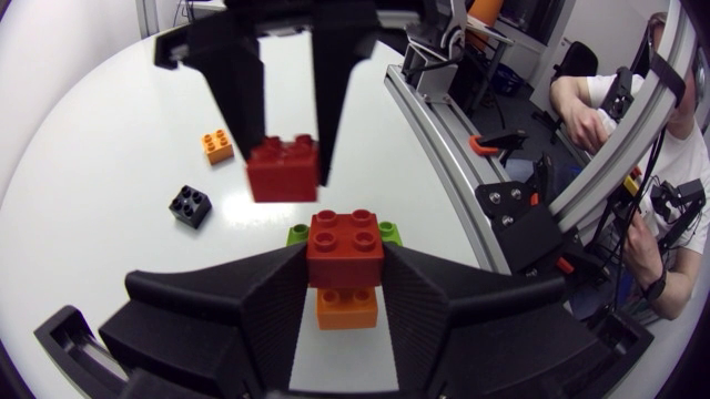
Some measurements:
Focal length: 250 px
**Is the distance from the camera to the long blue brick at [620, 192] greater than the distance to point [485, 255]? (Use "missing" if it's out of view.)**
missing

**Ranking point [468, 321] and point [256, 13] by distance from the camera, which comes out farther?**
point [256, 13]

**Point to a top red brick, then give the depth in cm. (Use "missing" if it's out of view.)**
[345, 246], 11cm

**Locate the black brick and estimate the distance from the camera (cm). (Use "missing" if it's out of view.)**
[191, 204], 21cm

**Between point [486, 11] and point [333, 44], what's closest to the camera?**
point [333, 44]

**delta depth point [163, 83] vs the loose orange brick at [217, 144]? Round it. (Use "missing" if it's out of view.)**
around 10cm

